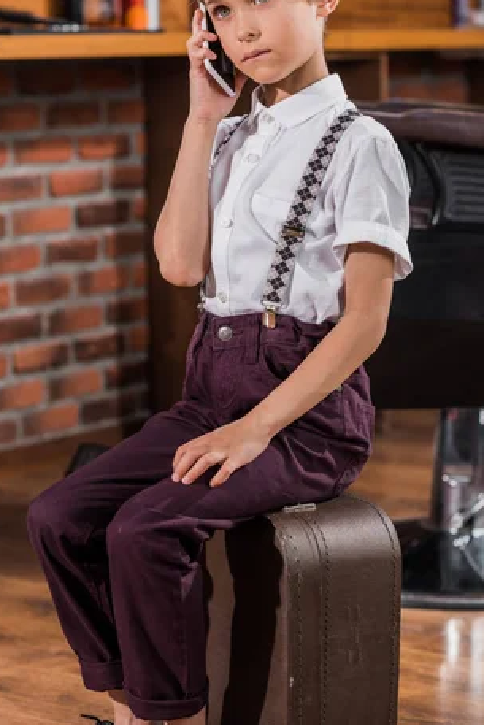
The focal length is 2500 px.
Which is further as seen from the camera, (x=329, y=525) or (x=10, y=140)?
(x=10, y=140)

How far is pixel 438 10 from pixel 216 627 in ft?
13.3

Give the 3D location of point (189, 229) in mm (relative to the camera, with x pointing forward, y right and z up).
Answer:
(2914, -61, 155)

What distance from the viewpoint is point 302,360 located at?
9.18 feet

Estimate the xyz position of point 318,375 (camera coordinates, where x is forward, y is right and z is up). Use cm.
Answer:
(273, 8, -1)

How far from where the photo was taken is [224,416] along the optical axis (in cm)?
285

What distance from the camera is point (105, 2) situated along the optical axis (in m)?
5.28

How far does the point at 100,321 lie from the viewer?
5851 millimetres

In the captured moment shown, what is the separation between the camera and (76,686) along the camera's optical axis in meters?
3.52

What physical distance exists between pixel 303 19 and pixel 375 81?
3.09m

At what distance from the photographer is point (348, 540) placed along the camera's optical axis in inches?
110

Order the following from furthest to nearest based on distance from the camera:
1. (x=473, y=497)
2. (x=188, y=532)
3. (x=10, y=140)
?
(x=10, y=140), (x=473, y=497), (x=188, y=532)

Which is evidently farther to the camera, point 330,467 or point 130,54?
point 130,54

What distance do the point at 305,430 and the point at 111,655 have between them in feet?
1.12

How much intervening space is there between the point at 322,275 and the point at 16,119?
2.70 metres

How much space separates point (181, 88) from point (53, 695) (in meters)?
2.44

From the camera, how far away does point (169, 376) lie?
19.4 ft

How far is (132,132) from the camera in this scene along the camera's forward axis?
584 cm

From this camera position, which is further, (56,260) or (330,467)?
(56,260)

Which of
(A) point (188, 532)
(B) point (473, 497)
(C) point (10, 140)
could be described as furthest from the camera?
(C) point (10, 140)

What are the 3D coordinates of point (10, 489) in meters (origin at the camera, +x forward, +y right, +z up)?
(5.30, -0.49, -0.27)

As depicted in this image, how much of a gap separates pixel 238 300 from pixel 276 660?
0.41 metres

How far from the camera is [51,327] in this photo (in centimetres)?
567
